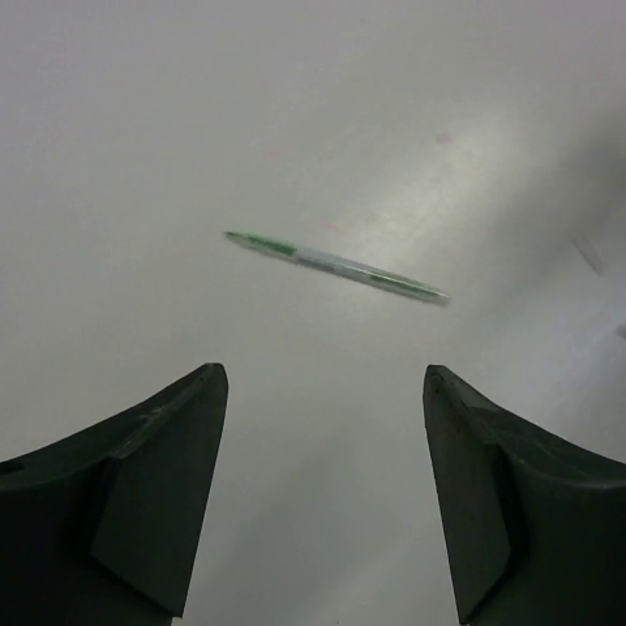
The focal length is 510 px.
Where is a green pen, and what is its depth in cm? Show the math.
Location: (308, 257)
Endpoints: (226, 232), (447, 298)
Size in pixels = sqrt((447 - 226)^2 + (298 - 232)^2) = 231 px
Real size: about 14.5 cm
Depth = focal length * real size / size in pixels = 510 * 14.5 / 231 = 32.0 cm
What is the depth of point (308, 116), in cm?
32.6
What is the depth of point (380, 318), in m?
0.320
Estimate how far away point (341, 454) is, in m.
0.314
